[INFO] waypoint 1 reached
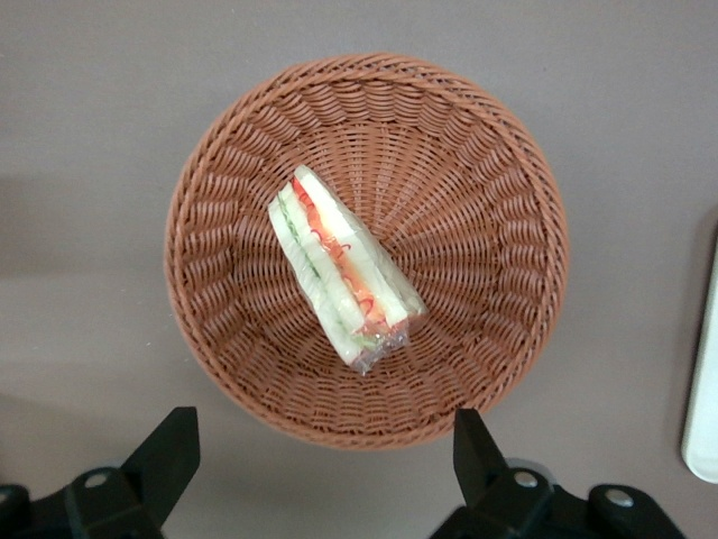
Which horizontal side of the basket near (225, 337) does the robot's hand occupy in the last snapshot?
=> right
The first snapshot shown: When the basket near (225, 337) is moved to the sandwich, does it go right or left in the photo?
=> right
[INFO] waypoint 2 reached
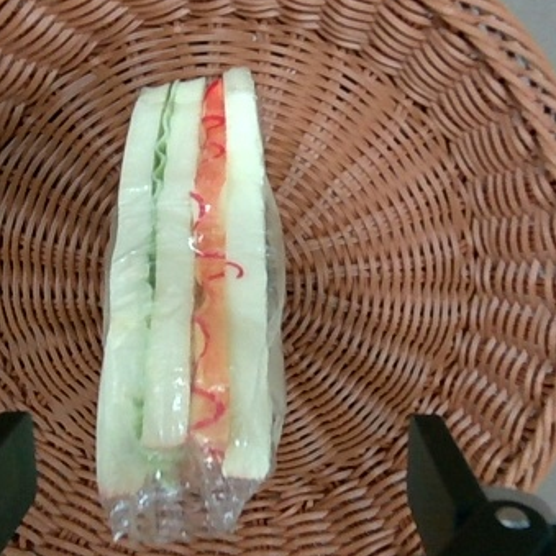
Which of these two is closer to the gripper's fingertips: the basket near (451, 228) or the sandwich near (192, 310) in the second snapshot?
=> sandwich
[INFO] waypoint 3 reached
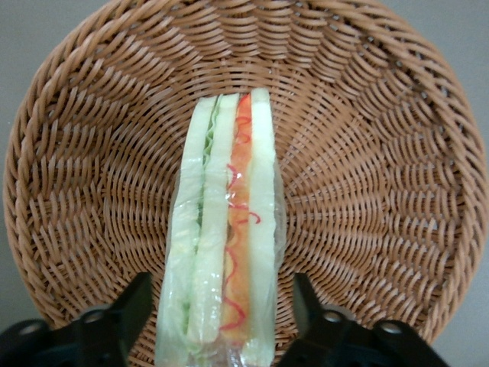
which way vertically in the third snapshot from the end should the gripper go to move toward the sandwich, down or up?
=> up
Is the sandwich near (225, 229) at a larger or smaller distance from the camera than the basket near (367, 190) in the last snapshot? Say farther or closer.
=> closer
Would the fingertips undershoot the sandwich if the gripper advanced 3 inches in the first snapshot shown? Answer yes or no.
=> Yes.
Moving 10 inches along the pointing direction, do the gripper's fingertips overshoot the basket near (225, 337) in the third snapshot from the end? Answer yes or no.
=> Yes.
